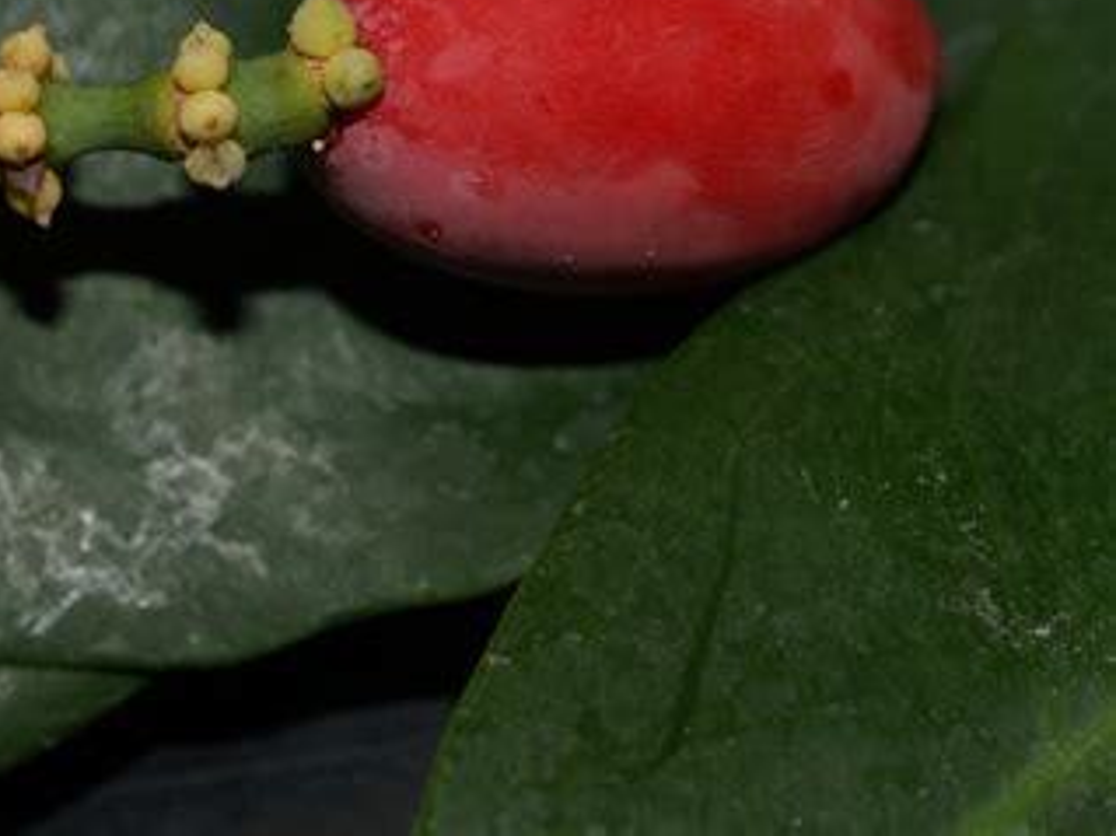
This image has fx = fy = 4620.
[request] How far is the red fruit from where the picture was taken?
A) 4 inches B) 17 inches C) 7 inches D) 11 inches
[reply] C
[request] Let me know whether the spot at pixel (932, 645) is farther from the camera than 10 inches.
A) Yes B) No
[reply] B
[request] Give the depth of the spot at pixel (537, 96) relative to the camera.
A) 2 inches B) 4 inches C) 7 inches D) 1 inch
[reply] C
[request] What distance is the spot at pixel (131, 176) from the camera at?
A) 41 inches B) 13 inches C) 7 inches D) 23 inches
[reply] C
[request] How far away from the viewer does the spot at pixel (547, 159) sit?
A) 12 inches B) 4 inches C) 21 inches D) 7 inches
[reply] D
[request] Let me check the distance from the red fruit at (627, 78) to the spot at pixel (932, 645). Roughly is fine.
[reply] 1 inch
